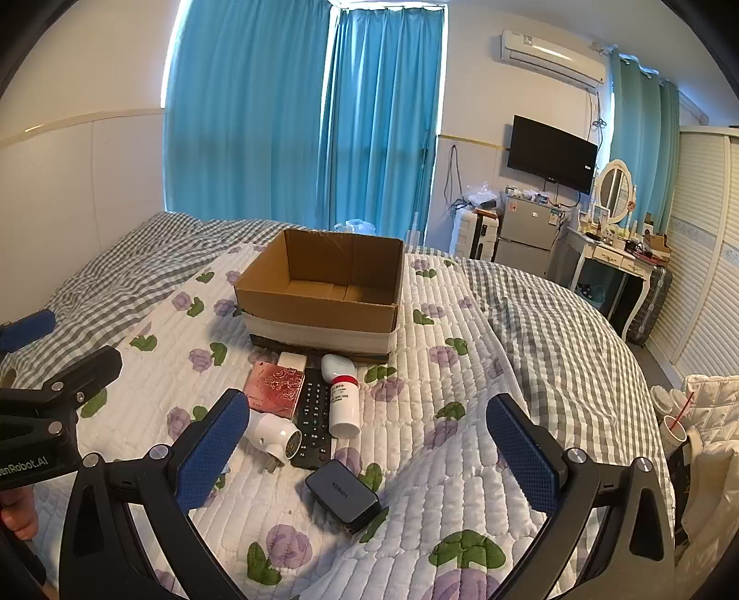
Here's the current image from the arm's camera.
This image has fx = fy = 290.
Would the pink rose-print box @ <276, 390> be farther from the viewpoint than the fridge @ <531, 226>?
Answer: no
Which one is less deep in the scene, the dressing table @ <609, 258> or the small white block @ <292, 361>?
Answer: small white block
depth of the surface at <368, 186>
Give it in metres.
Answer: 2.30
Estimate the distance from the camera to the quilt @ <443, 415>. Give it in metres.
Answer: 0.31
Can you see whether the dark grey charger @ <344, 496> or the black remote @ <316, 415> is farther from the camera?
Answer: black remote
